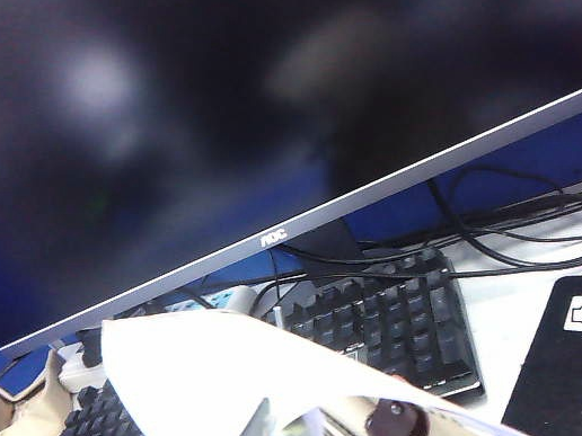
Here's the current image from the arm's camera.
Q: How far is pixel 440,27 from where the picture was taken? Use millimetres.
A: 338
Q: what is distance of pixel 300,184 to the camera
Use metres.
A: 0.409
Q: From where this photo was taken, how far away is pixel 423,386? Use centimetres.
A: 35.8
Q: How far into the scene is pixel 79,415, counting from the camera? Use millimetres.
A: 571
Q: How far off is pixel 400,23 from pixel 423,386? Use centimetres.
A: 25.2
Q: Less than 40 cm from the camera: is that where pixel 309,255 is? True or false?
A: false
